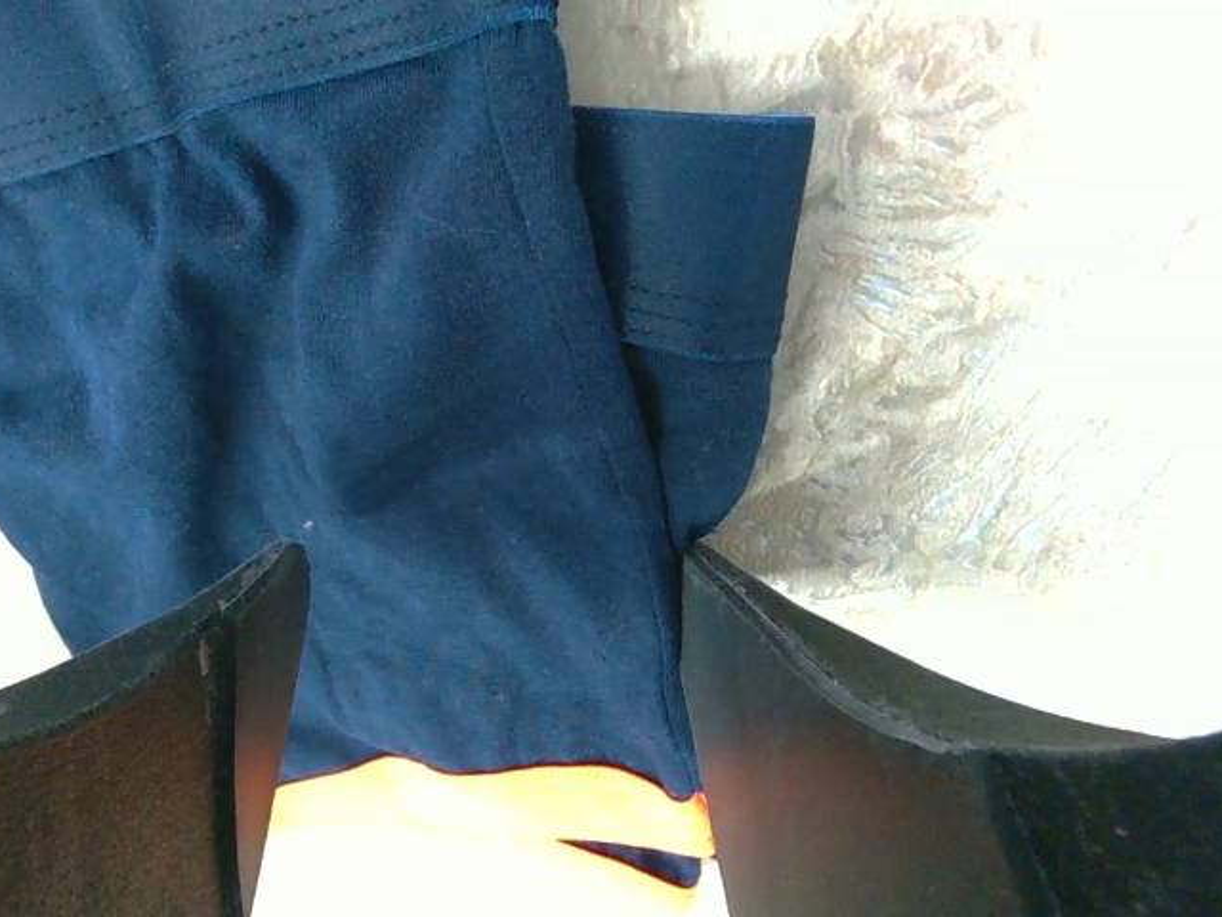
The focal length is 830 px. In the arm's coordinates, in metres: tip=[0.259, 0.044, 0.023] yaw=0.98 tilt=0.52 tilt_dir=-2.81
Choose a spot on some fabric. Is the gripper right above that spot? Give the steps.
Fabric: pixel (277, 314)
Going straight down, the gripper lands at: (489, 556)
Error right in the image ≈ -0.039 m
Error up in the image ≈ 0.040 m
Image right, in the arm's axes = (cos(yaw), sin(yaw)) = (cos(0.98), sin(0.98)) = (0.557, 0.830)
Image up, in the arm's axes = (-sin(yaw), cos(yaw)) = (-0.830, 0.557)
Move = error right × image right + error up × image up = -0.039 × (0.557, 0.830) + 0.040 × (-0.830, 0.557) = (-0.055, -0.010) m
New position = tip + move = (0.259, 0.044) + (-0.055, -0.010) = (0.204, 0.034) m
Length of the move = √((-0.055)² + (-0.010)²) = 0.056 m
Lined up (within 0.02 m)? 0.056 ≥ 0.02, so no
